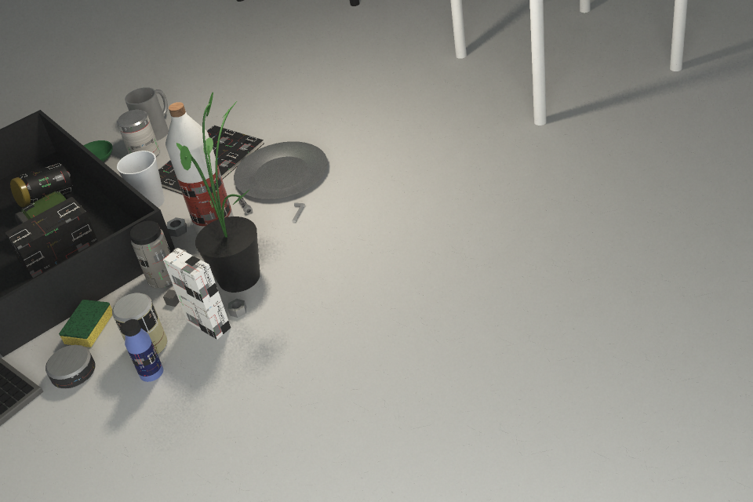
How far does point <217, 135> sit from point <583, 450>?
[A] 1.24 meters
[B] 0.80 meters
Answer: [A] 1.24 meters
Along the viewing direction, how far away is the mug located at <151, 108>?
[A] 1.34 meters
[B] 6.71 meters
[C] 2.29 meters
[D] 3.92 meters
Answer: [C] 2.29 meters
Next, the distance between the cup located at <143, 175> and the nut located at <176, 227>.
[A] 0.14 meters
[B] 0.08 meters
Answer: [A] 0.14 meters
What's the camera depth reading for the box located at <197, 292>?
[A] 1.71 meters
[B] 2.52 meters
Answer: [A] 1.71 meters
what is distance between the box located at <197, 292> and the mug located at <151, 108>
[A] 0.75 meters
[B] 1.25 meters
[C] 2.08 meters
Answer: [A] 0.75 meters
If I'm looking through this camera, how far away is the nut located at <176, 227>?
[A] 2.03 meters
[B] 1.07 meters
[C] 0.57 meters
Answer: [A] 2.03 meters
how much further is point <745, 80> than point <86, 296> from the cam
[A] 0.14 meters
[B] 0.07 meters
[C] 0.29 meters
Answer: [C] 0.29 meters
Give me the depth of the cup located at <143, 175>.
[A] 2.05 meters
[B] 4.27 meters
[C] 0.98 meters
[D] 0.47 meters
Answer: [A] 2.05 meters
